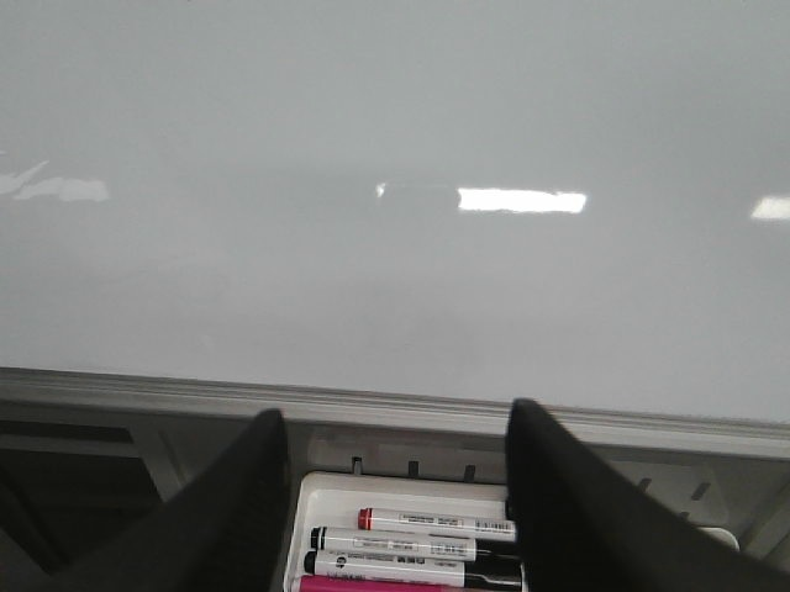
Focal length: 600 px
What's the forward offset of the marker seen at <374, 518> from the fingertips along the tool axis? 237 millimetres
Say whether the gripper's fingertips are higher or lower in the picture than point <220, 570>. Higher
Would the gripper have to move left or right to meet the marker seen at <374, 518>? Left
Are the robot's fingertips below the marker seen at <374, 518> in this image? No
